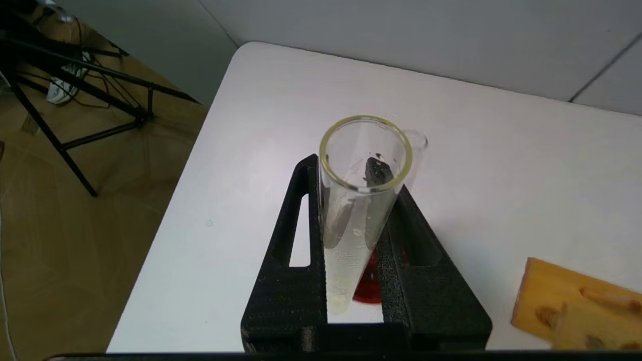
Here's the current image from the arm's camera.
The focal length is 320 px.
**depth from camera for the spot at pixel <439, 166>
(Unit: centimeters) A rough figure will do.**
33 cm

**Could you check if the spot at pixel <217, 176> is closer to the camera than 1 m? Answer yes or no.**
yes

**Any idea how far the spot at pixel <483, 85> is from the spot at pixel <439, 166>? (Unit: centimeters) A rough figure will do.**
10 cm

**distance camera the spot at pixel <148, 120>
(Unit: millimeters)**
1485 mm

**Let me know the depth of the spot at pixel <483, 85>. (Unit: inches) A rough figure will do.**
13 in

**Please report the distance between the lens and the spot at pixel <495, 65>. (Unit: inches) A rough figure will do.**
12 in

